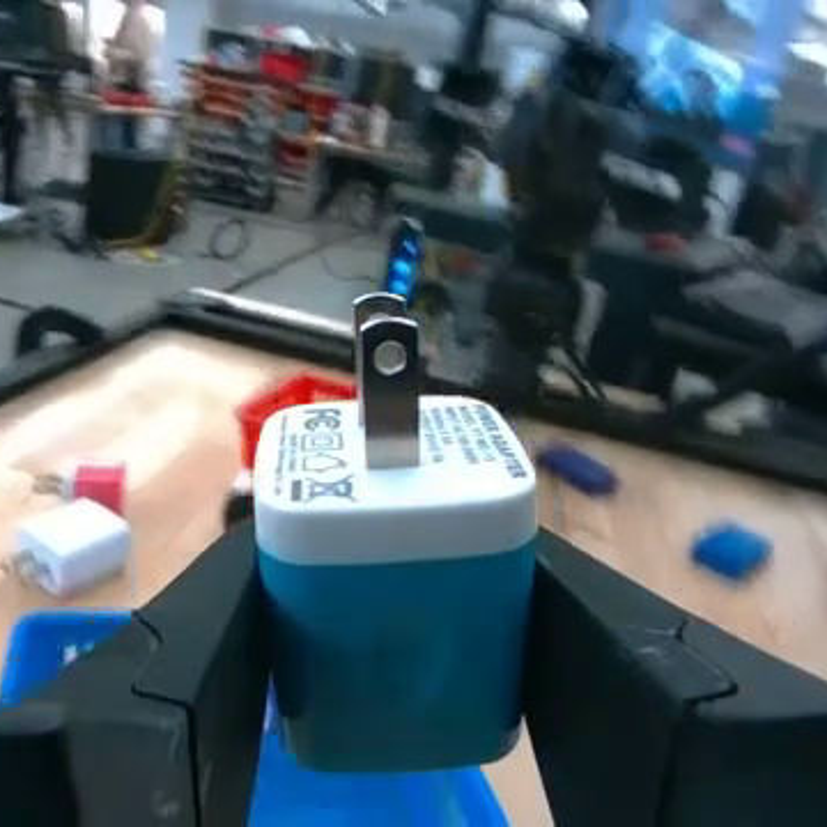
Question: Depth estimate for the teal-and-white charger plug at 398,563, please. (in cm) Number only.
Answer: 8.3

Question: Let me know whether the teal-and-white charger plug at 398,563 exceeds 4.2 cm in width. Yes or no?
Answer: No

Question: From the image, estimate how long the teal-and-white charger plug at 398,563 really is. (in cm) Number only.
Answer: 6.1

